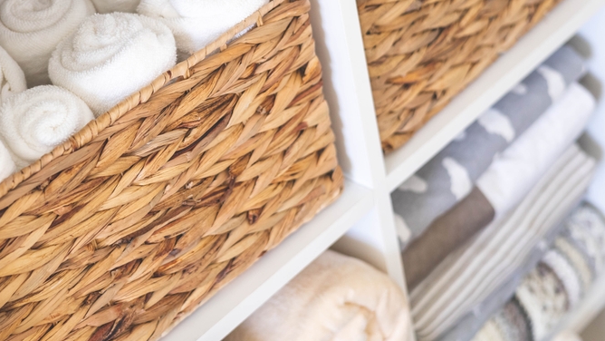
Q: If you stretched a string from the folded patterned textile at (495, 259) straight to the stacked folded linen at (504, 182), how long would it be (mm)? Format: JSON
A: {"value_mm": 77}
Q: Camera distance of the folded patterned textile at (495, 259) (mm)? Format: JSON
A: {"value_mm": 1152}
